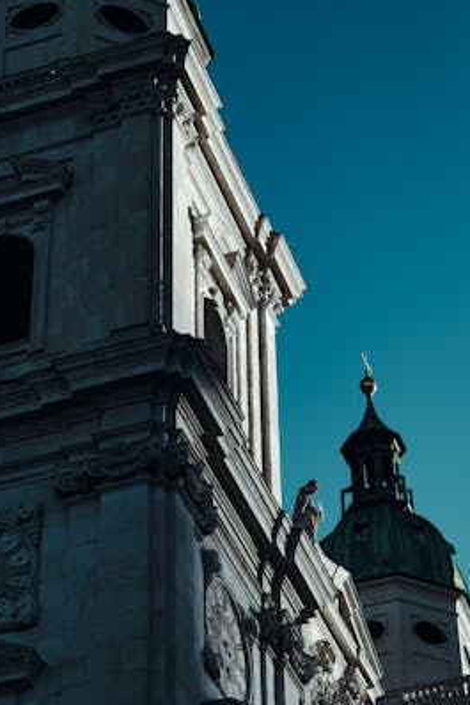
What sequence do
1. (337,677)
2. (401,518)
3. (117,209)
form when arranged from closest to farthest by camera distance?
1. (117,209)
2. (337,677)
3. (401,518)

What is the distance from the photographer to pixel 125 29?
39695mm

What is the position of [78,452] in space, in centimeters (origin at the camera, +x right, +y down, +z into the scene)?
(-229, 147, 3047)

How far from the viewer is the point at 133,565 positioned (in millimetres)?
28591

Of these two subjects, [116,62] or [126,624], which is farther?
[116,62]

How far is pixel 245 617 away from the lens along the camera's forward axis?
31890 millimetres

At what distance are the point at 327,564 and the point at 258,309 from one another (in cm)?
544

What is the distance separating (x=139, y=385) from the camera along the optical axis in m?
30.7

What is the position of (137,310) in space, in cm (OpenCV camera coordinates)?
(-150, -64, 3211)

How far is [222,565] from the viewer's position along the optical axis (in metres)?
31.4

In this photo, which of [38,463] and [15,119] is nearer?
[38,463]

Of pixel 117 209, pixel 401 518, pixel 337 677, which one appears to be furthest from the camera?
pixel 401 518

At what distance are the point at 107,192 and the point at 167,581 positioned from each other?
8188 millimetres

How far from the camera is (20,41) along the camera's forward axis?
39191 mm

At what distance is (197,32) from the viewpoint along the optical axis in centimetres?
4226

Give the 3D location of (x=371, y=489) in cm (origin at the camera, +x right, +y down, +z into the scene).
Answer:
(400, 403, 6099)

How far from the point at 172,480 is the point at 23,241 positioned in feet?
21.6

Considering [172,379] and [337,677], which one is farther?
[337,677]

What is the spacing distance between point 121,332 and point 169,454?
274cm

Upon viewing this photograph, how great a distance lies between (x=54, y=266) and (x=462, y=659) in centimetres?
2424

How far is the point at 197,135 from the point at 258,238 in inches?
128

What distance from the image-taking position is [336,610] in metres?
40.0

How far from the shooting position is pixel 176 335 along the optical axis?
30.6 m
